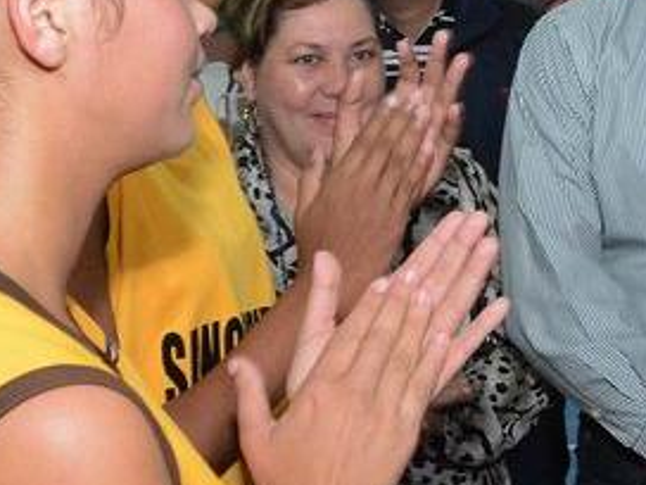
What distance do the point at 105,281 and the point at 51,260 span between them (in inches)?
19.3

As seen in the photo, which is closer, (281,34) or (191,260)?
(191,260)

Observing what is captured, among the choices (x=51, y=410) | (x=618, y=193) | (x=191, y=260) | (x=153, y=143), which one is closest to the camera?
(x=51, y=410)

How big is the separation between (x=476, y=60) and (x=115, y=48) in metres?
2.91

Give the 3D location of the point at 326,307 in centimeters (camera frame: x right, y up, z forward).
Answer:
(0, -5, 137)

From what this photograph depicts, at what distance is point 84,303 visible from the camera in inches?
63.7

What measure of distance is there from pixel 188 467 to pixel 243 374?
113 millimetres

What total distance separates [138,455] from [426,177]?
794 mm

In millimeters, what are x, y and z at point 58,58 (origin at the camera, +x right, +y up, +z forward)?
(-179, 125, 1161)

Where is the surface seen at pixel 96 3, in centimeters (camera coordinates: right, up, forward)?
(-15, 16, 117)

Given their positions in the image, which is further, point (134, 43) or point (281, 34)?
point (281, 34)

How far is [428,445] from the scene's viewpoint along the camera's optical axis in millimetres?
2334

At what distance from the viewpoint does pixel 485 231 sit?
4.48 ft

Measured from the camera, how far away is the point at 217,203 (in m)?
1.83

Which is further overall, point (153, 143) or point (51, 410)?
point (153, 143)

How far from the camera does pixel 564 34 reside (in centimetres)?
248

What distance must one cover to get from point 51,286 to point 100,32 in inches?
7.0

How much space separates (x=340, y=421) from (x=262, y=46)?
155 centimetres

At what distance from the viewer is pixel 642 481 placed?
2374 mm

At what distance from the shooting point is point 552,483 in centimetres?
334

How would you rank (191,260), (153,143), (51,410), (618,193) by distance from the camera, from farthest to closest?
1. (618,193)
2. (191,260)
3. (153,143)
4. (51,410)

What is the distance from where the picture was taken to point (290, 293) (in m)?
1.63

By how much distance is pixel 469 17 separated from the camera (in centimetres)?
419
